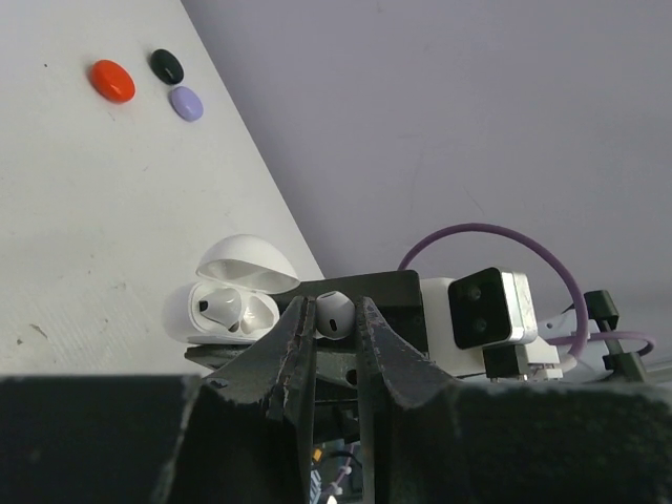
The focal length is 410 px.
* **the point at (545, 276) distance from lens:** 0.71 meters
* **depth to the point at (214, 46):** 0.75 meters
* **closest to lens, the point at (418, 45) or the point at (148, 147):** the point at (148, 147)
* **direct distance the point at (545, 276)–the point at (214, 46):** 0.72 meters
